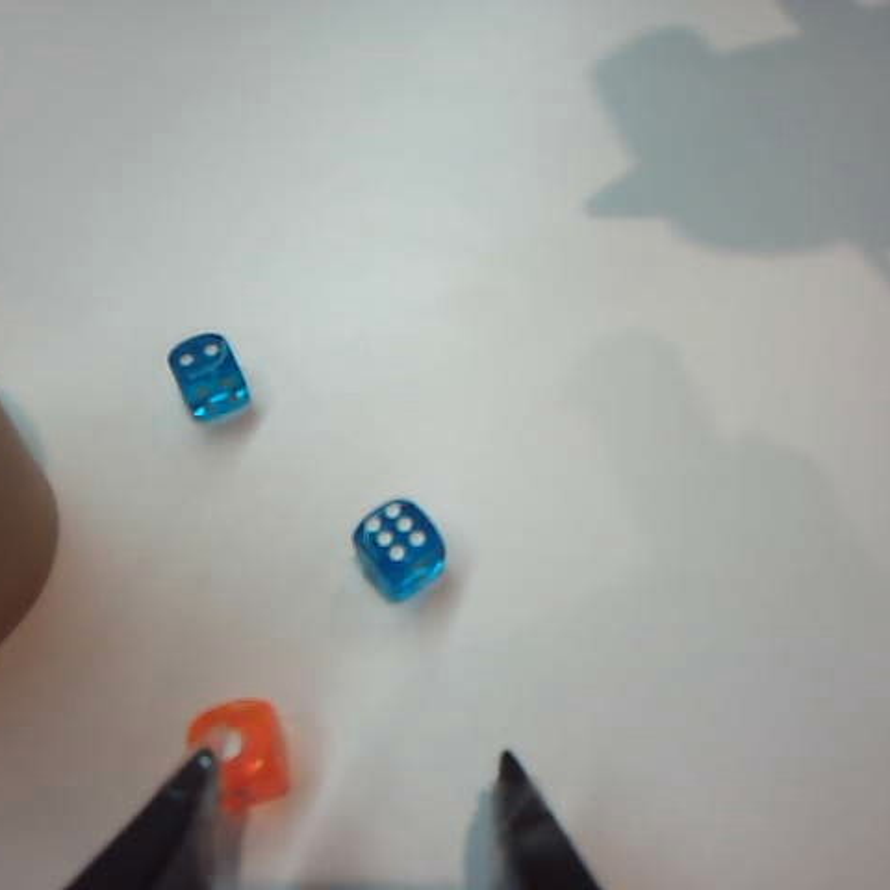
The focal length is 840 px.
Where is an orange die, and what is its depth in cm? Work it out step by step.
Location: (243, 751)
Edge pixels: (221, 706), (269, 802)
Apparent span = √((269 − 221)² + (802 − 706)²) = 107 px
Real span ≈ 1.5 cm
Distance from the camera = focal length × real span / apparent span = 840 × 1.5 / 107 = 11.8 cm
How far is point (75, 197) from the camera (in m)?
0.204
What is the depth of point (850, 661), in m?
0.129
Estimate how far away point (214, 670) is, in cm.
13.5
